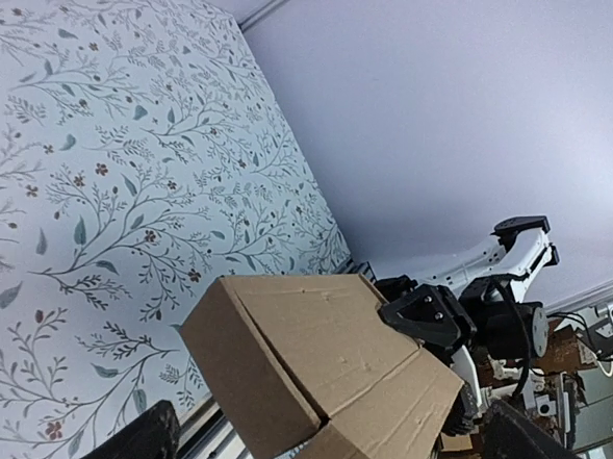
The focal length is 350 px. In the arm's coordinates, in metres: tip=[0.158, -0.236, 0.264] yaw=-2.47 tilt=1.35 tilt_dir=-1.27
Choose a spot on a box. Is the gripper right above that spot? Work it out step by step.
Box: at (299, 359)
Where the gripper would land: (52, 424)
Gap right in the picture ≈ 0.042 m
Gap up in the picture ≈ 0.046 m
Picture right, in the arm's axes = (cos(yaw), sin(yaw)) = (cos(-2.47), sin(-2.47)) = (-0.783, -0.622)
Picture up, in the arm's axes = (-sin(yaw), cos(yaw)) = (0.622, -0.783)
Move = gap right * picture right + gap up * picture up = 0.042 * (-0.783, -0.622) + 0.046 * (0.622, -0.783) = (-0.004, -0.062) m
Goal = tip + move = (0.158, -0.236) + (-0.004, -0.062) = (0.154, -0.298) m
Distance to move = sqrt((-0.004)^2 + (-0.062)^2) = 0.062 m
Lined up (within 0.02 m)? 0.062 >= 0.02, so no
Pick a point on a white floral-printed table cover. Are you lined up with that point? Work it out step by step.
White floral-printed table cover: at (156, 177)
Where the gripper would land: (52, 424)
Gap right in the picture ≈ 0.007 m
Gap up in the picture ≈ 0.308 m
Picture right, in the arm's axes = (cos(yaw), sin(yaw)) = (cos(-2.47), sin(-2.47)) = (-0.783, -0.622)
Picture up, in the arm's axes = (-sin(yaw), cos(yaw)) = (0.622, -0.783)
Move = gap right * picture right + gap up * picture up = 0.007 * (-0.783, -0.622) + 0.308 * (0.622, -0.783) = (0.186, -0.246) m
Goal = tip + move = (0.158, -0.236) + (0.186, -0.246) = (0.344, -0.482) m
Distance to move = sqrt(0.186^2 + (-0.246)^2) = 0.308 m
Lined up (within 0.02 m)? 0.308 >= 0.02, so no
